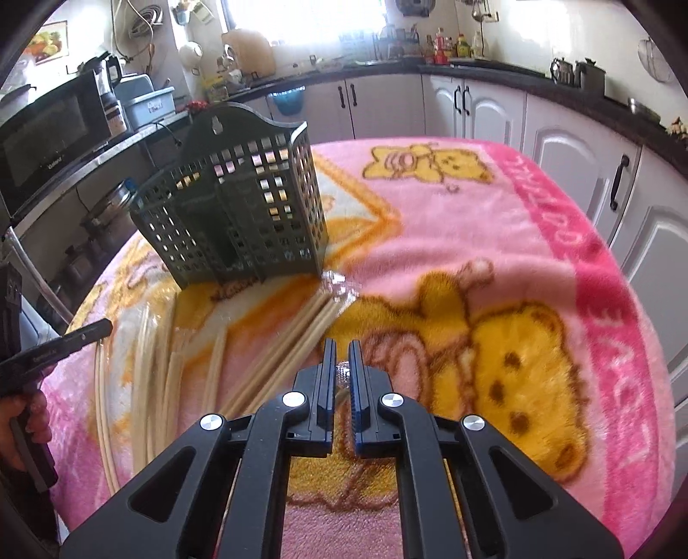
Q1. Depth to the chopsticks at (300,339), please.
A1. The range from the camera to the chopsticks at (300,339) is 19.2 cm.

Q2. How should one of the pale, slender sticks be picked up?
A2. Grip it gently near its middle.

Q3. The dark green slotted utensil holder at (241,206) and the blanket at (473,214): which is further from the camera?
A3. Given the dark green slotted utensil holder at (241,206) and the blanket at (473,214), the farther one from the lens is the blanket.

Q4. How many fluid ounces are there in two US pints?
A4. There are 32 US fluid ounces in two US pints.

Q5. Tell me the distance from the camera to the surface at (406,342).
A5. The surface at (406,342) sits 17.9 cm from the camera.

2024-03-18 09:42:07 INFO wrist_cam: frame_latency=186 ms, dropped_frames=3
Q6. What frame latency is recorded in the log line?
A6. 186 ms

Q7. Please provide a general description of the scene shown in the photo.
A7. The photo shows a kitchen with white cabinets, dark countertops and a bright window in the background. In the foreground, a dark slotted holder and several pale, slender sticks lie on a pink blanket decorated with yellow cartoon bears. Dark gripper jaws extend into the view from the bottom.

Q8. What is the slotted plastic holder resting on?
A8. The slotted plastic holder is resting on a pink blanket with a cartoon-bear design.

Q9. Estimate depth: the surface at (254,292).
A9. The surface at (254,292) has a depth from the camera of 23.9 cm.

